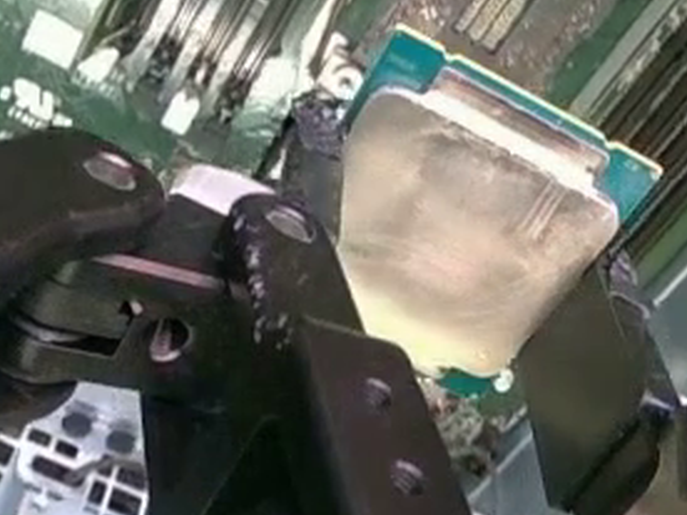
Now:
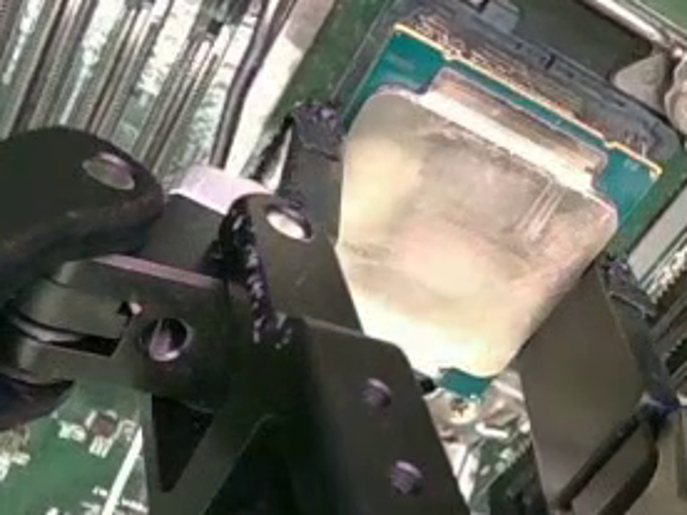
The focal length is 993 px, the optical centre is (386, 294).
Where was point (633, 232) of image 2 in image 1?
[609, 42]
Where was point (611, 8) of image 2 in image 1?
out of view
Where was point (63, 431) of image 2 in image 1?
hidden
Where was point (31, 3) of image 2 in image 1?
out of view
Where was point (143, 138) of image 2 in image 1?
out of view
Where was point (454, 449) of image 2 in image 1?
hidden
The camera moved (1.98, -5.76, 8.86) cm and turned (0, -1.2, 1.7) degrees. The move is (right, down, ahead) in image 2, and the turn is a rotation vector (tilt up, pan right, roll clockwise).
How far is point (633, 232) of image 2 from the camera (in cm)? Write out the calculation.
Same point in image 1: (609, 42)
Lens distortion: small
Corrected for the turn = (609, 42) rotated by (0, 1.2, -1.7) degrees = (623, 34)
Parallax in y = 34 - 232 = -198 px
Pixels from centre = 34 - 294 = -260 px
Depth = (focal length × move down - pixels from centre × move ahead) / parallax = (993 × (-5.76) - (-260) × 8.86) / (-198) = (-5719.68 - (-2303.6)) / (-198) = -3416.08 / (-198) = 17.3 cm
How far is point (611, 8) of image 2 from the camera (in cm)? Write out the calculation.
Same point in image 1: out of view, so can't triangulate
Depth ≈ 14.5 cm
